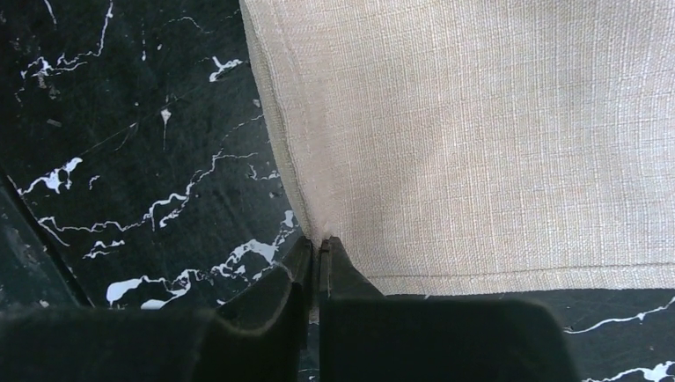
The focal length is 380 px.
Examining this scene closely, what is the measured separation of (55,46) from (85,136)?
0.133 ft

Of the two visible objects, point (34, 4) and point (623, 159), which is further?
point (34, 4)

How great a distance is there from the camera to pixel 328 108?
15.3 centimetres

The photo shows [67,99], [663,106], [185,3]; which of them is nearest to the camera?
[663,106]

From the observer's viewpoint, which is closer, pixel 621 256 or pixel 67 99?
pixel 621 256

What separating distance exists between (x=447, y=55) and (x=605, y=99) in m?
0.058

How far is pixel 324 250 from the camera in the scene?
4.85 inches

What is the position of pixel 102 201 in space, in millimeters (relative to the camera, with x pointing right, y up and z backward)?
(-115, -5, -185)

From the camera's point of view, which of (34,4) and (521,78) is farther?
(34,4)

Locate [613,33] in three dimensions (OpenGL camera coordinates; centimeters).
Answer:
(9.4, 5.4, -13.0)

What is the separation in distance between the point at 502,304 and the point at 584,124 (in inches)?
5.32

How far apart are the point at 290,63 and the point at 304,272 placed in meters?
0.086

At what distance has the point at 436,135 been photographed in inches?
5.90

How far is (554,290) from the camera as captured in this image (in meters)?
0.158

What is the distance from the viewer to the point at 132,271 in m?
0.193

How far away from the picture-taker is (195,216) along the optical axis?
7.03 inches

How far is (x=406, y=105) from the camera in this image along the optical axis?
14.9 cm

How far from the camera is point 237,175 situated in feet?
0.555

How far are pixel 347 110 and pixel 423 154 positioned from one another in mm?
35

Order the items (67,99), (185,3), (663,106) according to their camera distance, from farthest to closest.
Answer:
1. (67,99)
2. (185,3)
3. (663,106)

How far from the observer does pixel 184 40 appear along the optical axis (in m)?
0.157

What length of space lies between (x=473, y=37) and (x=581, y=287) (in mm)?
109

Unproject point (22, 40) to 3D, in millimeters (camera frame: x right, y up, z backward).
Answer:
(-141, 67, -170)
